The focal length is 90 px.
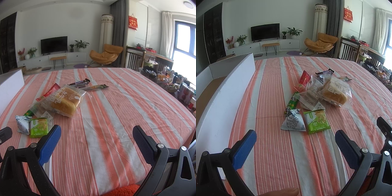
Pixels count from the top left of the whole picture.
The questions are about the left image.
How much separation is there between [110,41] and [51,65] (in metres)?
1.927

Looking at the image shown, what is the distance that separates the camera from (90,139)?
20.9 centimetres

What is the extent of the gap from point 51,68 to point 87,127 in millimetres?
2756

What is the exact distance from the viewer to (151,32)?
2.082 m

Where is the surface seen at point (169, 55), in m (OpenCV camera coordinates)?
(2.383, -1.423, 2.176)

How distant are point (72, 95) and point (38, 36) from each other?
313.9 centimetres

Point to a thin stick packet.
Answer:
(97,87)

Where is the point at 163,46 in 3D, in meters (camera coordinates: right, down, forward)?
(2.204, -1.762, 2.191)

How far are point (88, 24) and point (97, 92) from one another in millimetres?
2983

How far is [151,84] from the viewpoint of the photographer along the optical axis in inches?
21.45

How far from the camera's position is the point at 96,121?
261 millimetres

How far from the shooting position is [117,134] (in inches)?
8.82

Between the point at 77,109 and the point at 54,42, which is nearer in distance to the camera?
the point at 77,109

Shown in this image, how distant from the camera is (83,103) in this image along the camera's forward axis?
0.326 metres

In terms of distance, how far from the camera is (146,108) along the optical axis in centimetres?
32.1

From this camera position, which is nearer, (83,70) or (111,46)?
(83,70)

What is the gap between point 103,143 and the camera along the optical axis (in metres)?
0.200

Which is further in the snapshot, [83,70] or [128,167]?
[83,70]
